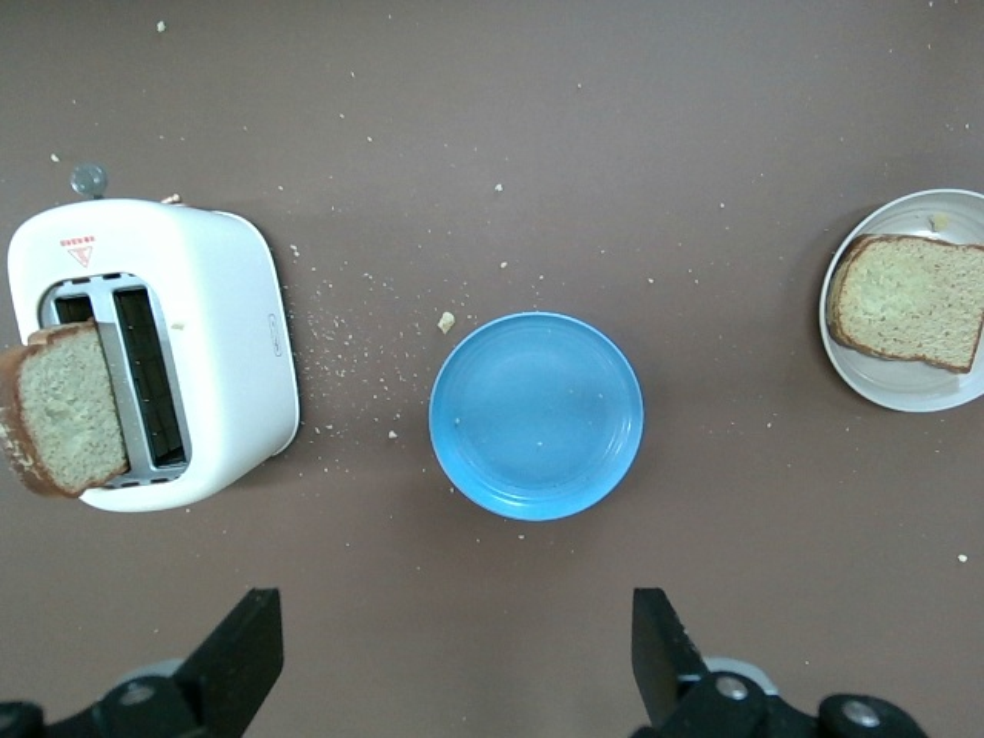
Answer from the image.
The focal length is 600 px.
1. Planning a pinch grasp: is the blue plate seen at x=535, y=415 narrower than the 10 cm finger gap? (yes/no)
no
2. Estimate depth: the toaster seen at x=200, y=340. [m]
0.411 m
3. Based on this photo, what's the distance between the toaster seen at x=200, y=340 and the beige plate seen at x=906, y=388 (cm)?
60.6 cm
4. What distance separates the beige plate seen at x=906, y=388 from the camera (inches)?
21.7 in
